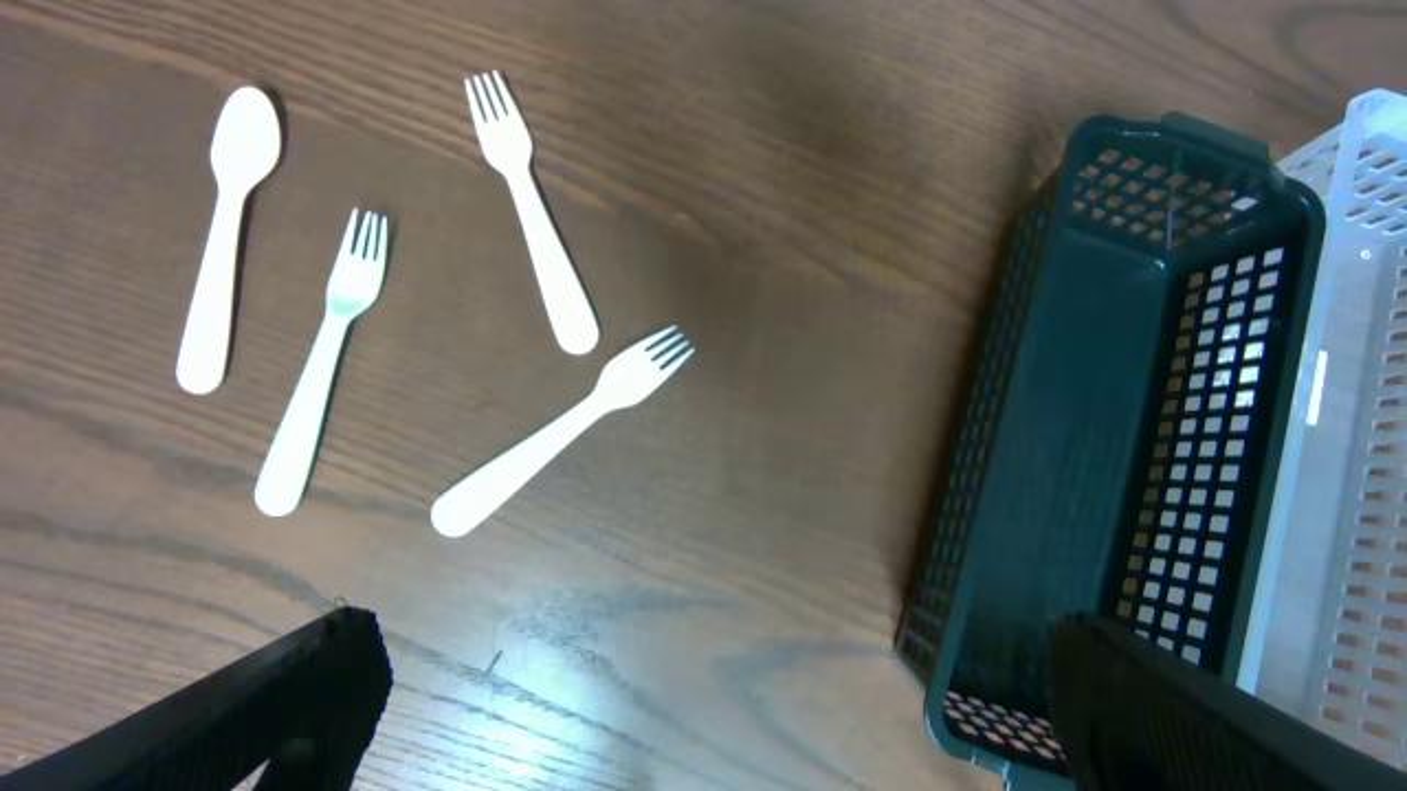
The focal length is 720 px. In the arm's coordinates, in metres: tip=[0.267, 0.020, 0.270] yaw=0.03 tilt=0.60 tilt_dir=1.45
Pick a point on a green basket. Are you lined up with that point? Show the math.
Green basket: pixel (1100, 440)
Going straight down, the gripper lands at: (652, 535)
Gap right in the image ≈ 0.249 m
Gap up in the image ≈ 0.054 m
Image right, in the arm's axes = (cos(yaw), sin(yaw)) = (cos(0.03), sin(0.03)) = (1.000, 0.030)
Image up, in the arm's axes = (-sin(yaw), cos(yaw)) = (-0.030, 1.000)
Move = gap right × image right + gap up × image up = 0.249 × (1.000, 0.030) + 0.054 × (-0.030, 1.000) = (0.247, 0.061) m
Target = tip + move = (0.267, 0.020) + (0.247, 0.061) = (0.514, 0.081) m
Length of the move = √(0.247² + 0.061²) = 0.254 m
Lined up (within 0.02 m)? 0.254 ≥ 0.02, so no
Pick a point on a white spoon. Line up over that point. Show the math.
White spoon: pixel (227, 231)
Going straight down, the gripper lands at: (652, 535)
Gap right in the image ≈ -0.224 m
Gap up in the image ≈ 0.155 m
Image right, in the arm's axes = (cos(yaw), sin(yaw)) = (cos(0.03), sin(0.03)) = (1.000, 0.030)
Image up, in the arm's axes = (-sin(yaw), cos(yaw)) = (-0.030, 1.000)
Move = gap right × image right + gap up × image up = -0.224 × (1.000, 0.030) + 0.155 × (-0.030, 1.000) = (-0.229, 0.148) m
Target = tip + move = (0.267, 0.020) + (-0.229, 0.148) = (0.038, 0.168) m
Length of the move = √((-0.229)² + 0.148²) = 0.273 m
Already lined up (within 0.02 m)? 0.273 ≥ 0.02, so no
